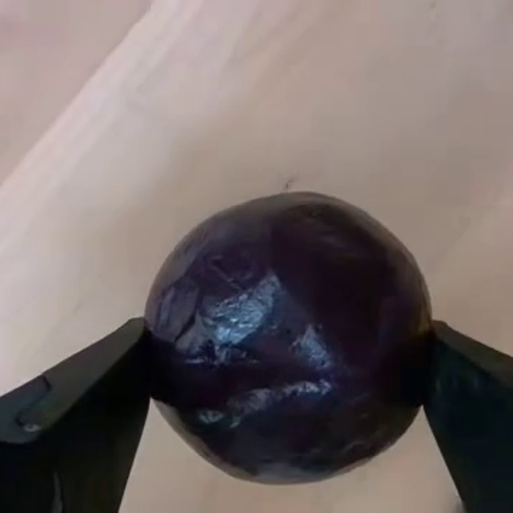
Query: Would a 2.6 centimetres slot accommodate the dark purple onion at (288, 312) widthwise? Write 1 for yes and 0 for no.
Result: 0
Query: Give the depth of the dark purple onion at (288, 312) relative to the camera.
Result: ~8.8 centimetres
